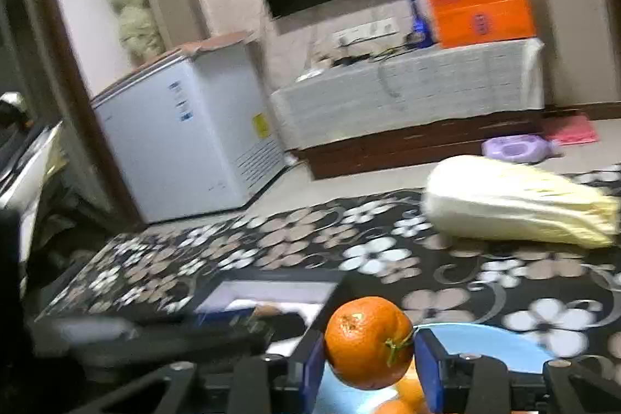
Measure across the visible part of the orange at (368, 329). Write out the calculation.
Actual span ≈ 3.3 cm
Opposite edges: (368, 296), (368, 390)
Span in the image = 390 - 296 = 94 px
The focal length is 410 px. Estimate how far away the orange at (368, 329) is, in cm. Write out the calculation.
Distance from the camera = focal length × actual span / span in the image = 410 × 3.3 / 94 = 14.4 cm
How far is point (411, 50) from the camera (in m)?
1.784
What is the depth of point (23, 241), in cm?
93.2
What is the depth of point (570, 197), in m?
0.354
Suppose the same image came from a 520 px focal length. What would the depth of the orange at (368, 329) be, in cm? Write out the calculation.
Distance from the camera = focal length × actual span / span in the image = 520 × 3.3 / 94 = 18.3 cm
